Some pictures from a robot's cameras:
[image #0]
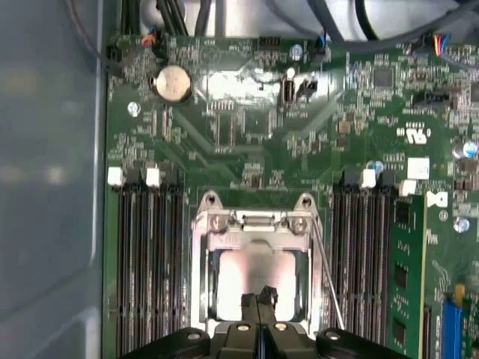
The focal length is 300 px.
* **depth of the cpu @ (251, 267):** 16.7 centimeters.
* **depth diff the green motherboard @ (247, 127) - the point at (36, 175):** 5.5 centimeters.
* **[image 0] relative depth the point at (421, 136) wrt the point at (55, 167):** 4.2 centimeters.
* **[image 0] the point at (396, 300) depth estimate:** 16.1 centimeters.
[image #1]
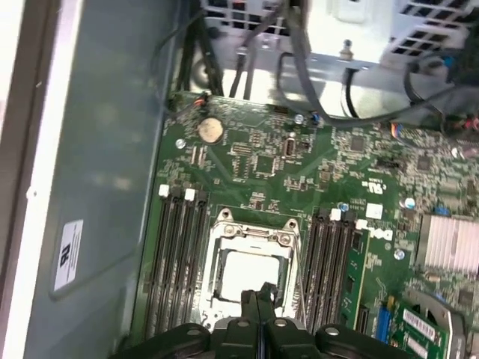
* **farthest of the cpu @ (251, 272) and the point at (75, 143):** The cpu @ (251, 272).
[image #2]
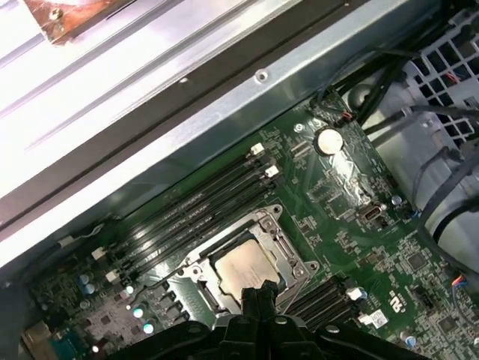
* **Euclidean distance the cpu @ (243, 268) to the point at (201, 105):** 17.1 centimeters.
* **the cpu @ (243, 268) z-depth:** 23.7 centimeters.
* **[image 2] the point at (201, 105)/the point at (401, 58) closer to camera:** The point at (201, 105).
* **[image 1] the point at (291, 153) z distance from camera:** 23.5 centimeters.
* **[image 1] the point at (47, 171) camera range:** 9.7 centimeters.
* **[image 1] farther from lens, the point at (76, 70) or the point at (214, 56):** The point at (214, 56).
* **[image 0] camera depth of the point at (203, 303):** 17.1 centimeters.
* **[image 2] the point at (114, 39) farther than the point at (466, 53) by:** 7.1 centimeters.
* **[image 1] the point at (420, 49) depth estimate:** 24.2 centimeters.
